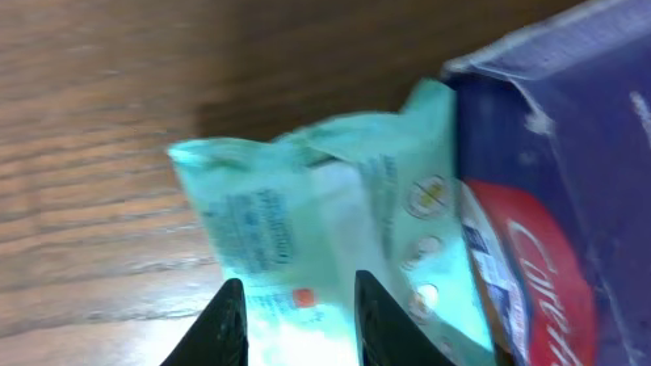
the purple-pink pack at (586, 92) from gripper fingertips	0.080 meters
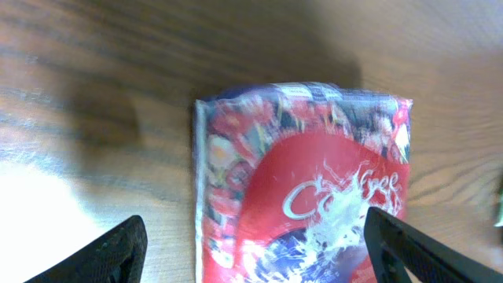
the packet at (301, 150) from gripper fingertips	0.041 meters
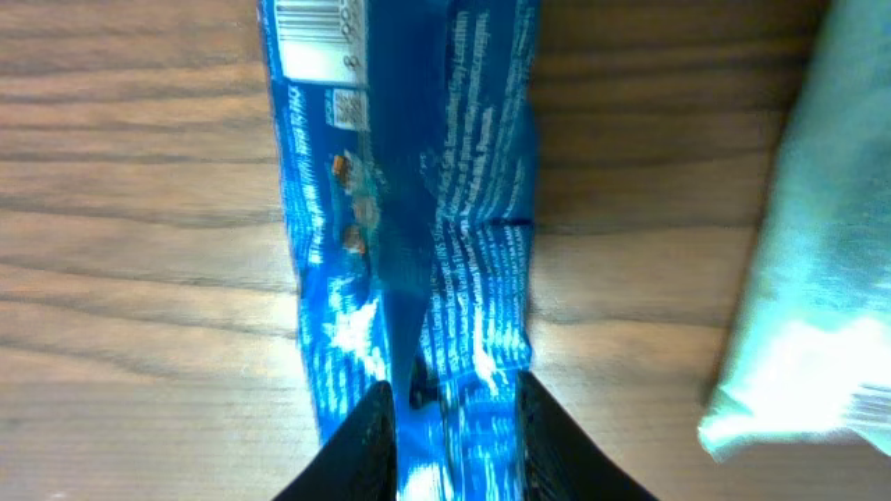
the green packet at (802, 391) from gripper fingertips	0.081 meters
